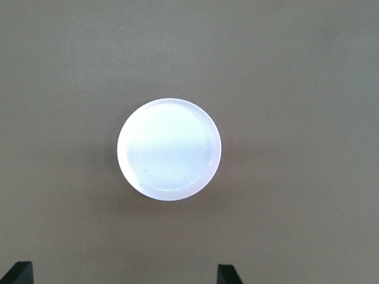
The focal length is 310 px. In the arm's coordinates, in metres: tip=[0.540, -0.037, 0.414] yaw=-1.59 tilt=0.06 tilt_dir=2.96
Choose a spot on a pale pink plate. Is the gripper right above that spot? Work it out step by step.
Pale pink plate: pixel (168, 150)
Where the gripper would land: (142, 151)
Offset right in the image ≈ 0.048 m
Offset up in the image ≈ 0.002 m
Image right, in the arm's axes = (cos(yaw), sin(yaw)) = (cos(-1.59), sin(-1.59)) = (-0.019, -1.000)
Image up, in the arm's axes = (-sin(yaw), cos(yaw)) = (1.000, -0.019)
Move = offset right × image right + offset up × image up = 0.048 × (-0.019, -1.000) + 0.002 × (1.000, -0.019) = (0.001, -0.048) m
New position = tip + move = (0.540, -0.037) + (0.001, -0.048) = (0.541, -0.085) m
Length of the move = √(0.001² + (-0.048)²) = 0.048 m
Lined up (within 0.02 m)? 0.048 ≥ 0.02, so no
